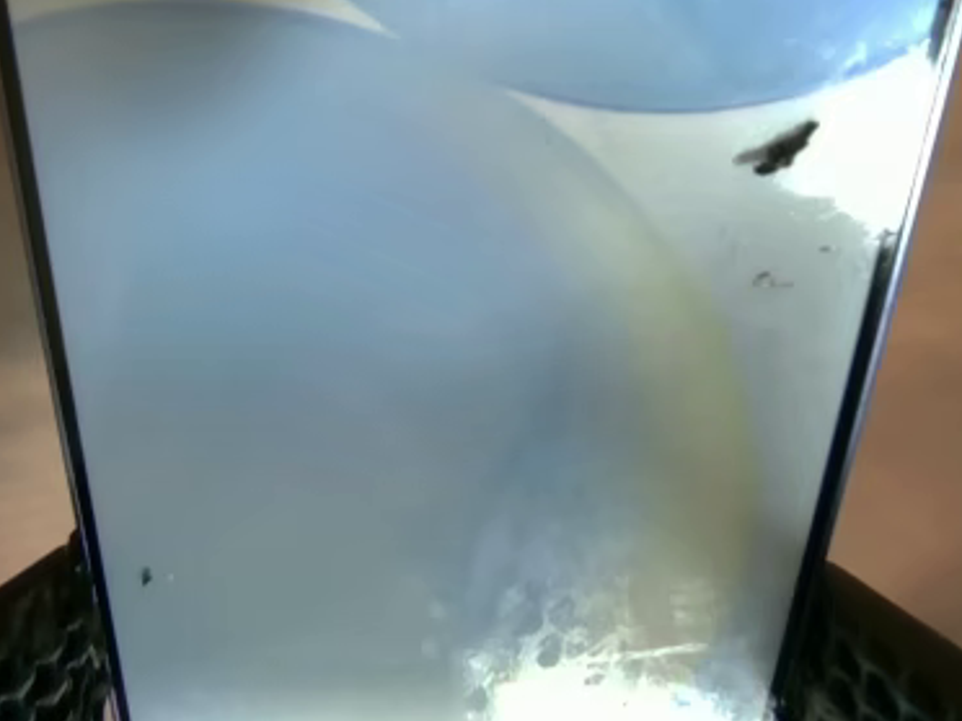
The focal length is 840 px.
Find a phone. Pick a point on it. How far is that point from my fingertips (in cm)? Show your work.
Where the fingertips would meet: pixel (456, 595), depth ≈ 9.5 cm
Phone: pixel (471, 99), depth ≈ 6.8 cm
Ahead = object depth - fingertip depth = 6.8 - 9.5 = -2.7 cm
Right of the fingertips ≈ 0.1 cm
Down from the fingertips ≈ -5.0 cm
Total distance = √(ahead² + right² + down²) = √((-2.7)² + 0.1² + (-5.0)²) = 5.7 cm
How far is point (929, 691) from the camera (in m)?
0.069
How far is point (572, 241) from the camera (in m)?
0.072
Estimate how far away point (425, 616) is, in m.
0.088
